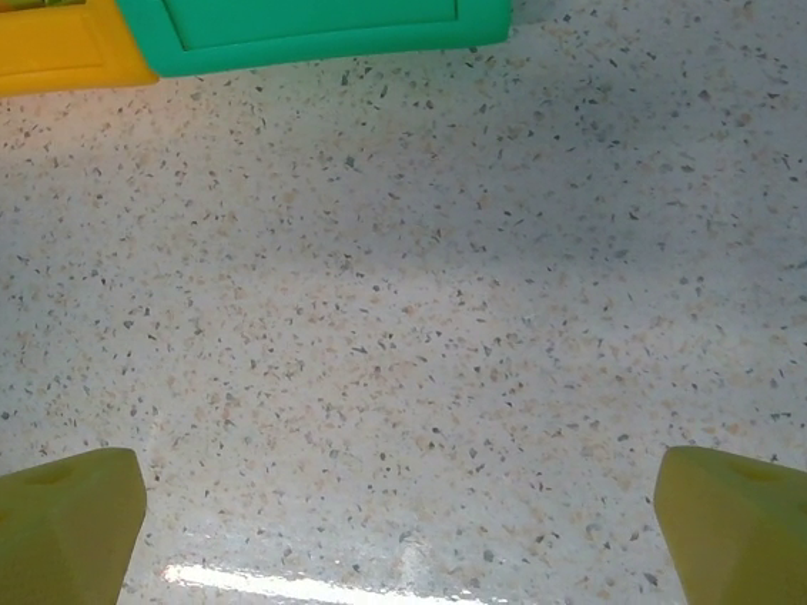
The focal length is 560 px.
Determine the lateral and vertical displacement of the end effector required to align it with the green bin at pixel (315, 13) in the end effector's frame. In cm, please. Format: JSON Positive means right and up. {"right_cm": -2, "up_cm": 7}
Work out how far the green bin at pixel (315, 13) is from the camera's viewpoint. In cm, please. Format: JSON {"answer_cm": 17}
